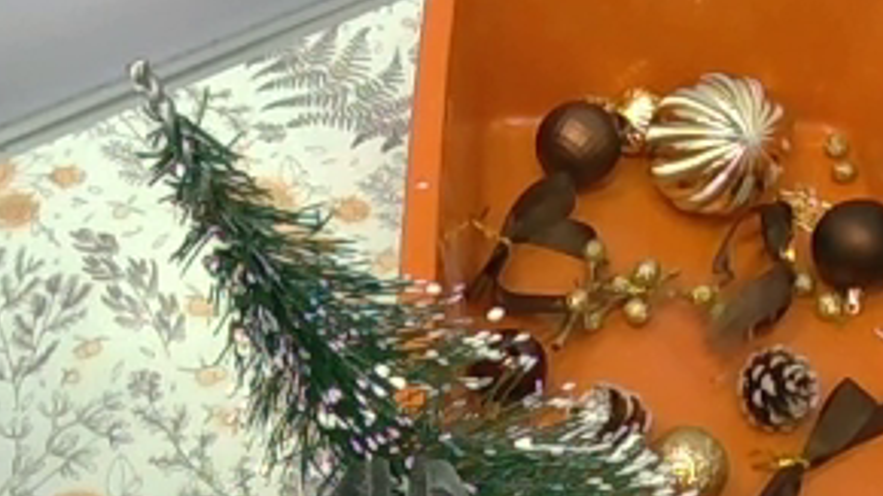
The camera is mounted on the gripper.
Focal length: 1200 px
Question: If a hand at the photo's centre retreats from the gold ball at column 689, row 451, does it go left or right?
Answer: left

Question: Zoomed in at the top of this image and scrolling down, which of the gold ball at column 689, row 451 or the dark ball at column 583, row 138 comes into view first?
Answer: the dark ball

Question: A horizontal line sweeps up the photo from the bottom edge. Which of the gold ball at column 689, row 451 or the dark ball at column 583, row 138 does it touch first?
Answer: the gold ball

